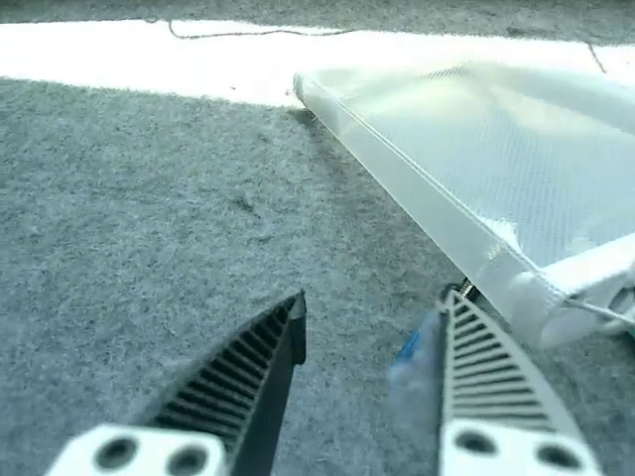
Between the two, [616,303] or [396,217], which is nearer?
[616,303]

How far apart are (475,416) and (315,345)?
14.6 cm

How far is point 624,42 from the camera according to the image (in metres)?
0.323

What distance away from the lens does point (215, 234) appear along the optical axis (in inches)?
9.97

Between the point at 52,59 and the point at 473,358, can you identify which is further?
the point at 52,59

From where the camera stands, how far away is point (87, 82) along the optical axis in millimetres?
316

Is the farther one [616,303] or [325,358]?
[325,358]

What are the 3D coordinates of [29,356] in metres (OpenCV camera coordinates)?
(-0.142, 0.059, 0.222)

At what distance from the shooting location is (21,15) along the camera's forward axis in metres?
0.357

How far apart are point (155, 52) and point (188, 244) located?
0.167m

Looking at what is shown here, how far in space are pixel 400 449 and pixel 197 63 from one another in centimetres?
27.9

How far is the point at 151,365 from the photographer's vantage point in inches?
8.60

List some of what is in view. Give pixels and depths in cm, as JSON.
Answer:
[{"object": "blue pen", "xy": [409, 347], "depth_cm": 21.3}]

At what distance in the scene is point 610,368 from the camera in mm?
214

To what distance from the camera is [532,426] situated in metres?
0.079

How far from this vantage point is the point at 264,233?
25.3 centimetres

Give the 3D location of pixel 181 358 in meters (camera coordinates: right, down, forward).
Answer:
(-0.067, 0.059, 0.220)

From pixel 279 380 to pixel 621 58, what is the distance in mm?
346
